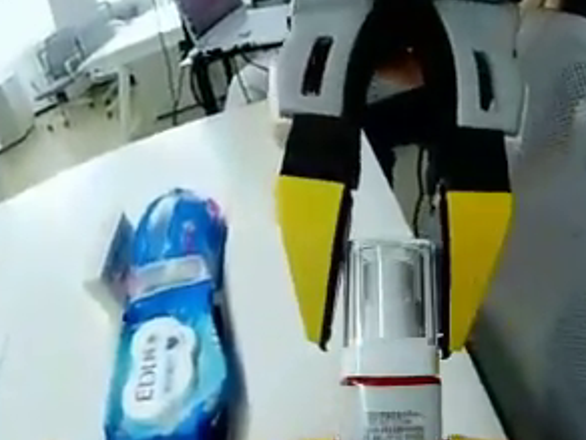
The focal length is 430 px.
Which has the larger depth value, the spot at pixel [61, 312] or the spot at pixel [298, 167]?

The spot at pixel [61, 312].

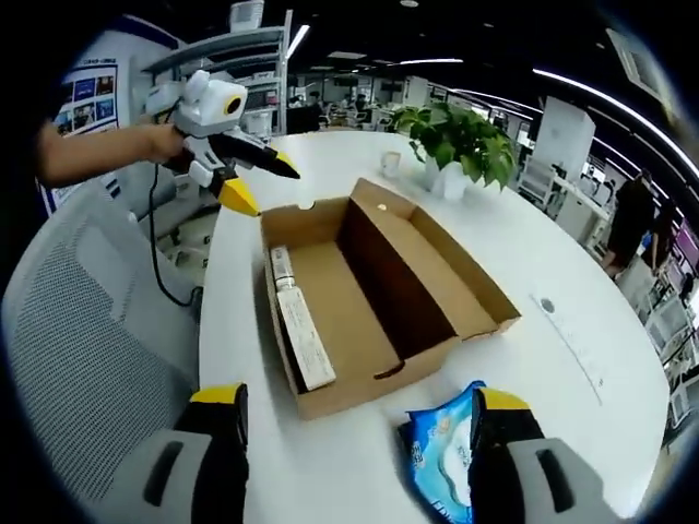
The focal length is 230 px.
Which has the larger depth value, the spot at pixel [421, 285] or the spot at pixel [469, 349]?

The spot at pixel [469, 349].

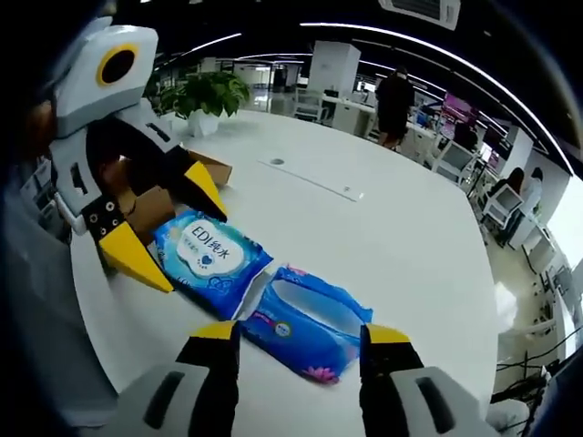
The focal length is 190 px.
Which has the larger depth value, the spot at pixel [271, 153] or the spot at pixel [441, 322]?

The spot at pixel [271, 153].

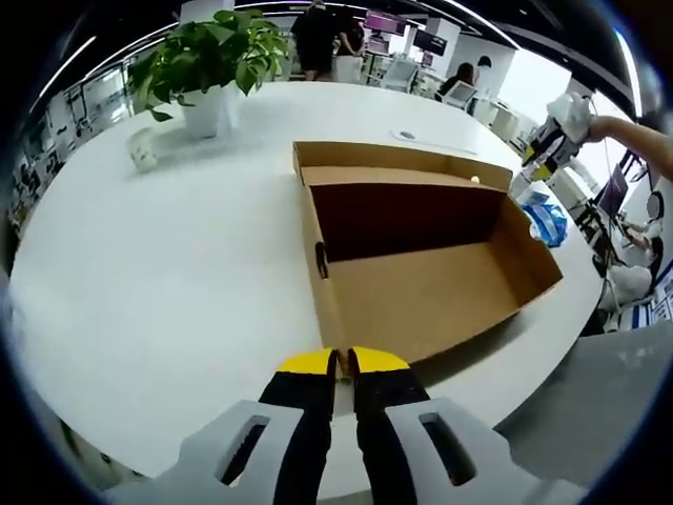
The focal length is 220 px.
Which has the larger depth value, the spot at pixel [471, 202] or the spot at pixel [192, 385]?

The spot at pixel [471, 202].

